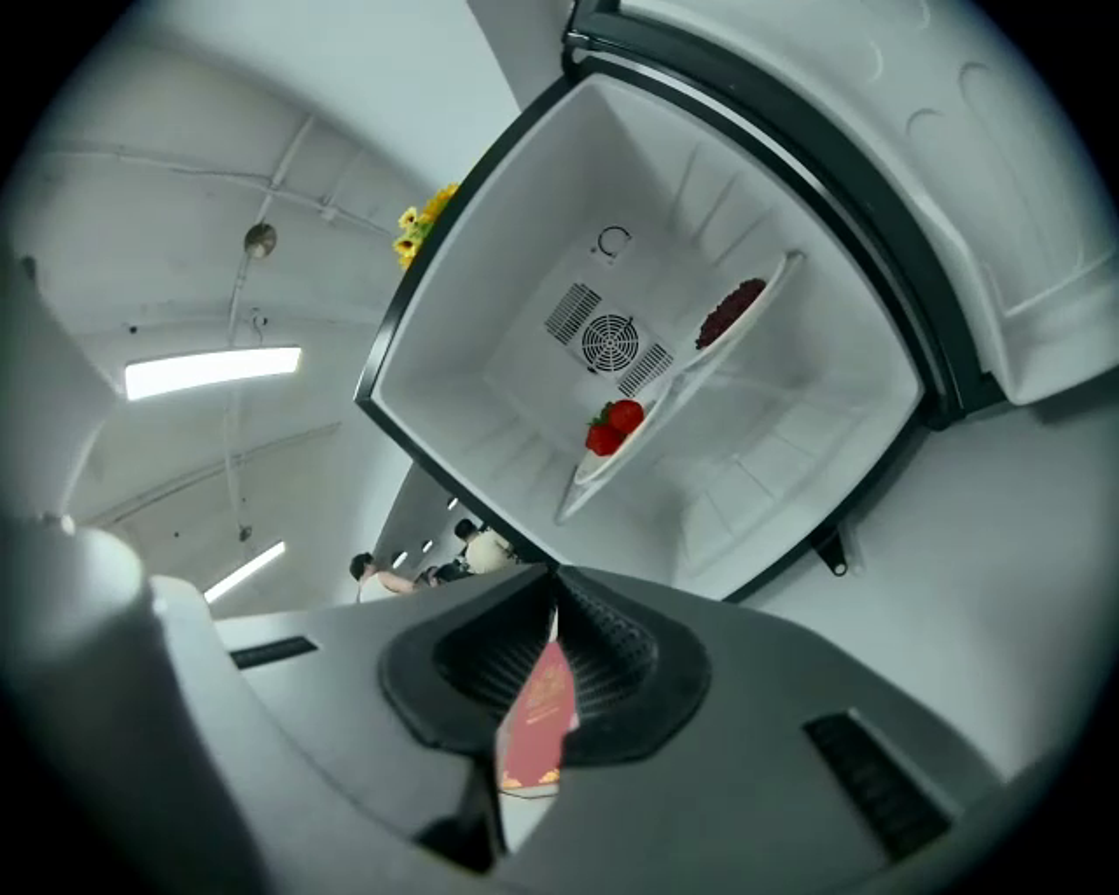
* **the fan grille measured width:** 0.082 meters
